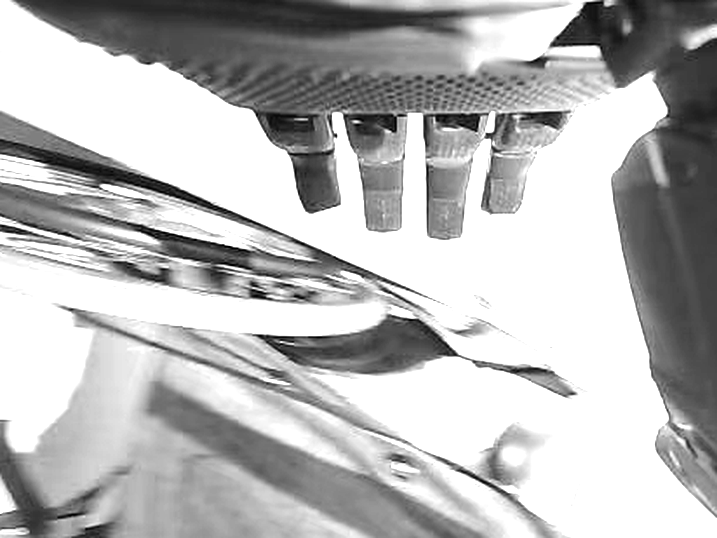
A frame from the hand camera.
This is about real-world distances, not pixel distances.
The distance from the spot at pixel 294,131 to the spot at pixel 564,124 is 63 mm.
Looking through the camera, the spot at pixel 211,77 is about 73 mm away.
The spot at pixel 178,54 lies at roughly 67 mm from the camera.
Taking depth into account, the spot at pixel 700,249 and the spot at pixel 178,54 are 71 mm apart.
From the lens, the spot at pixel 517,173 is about 148 mm away.
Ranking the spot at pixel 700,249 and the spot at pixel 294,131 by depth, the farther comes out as the spot at pixel 294,131.
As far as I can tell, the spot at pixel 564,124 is 115 mm from the camera.
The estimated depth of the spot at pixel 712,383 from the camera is 75 mm.
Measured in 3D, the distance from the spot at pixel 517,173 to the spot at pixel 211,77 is 98 mm.
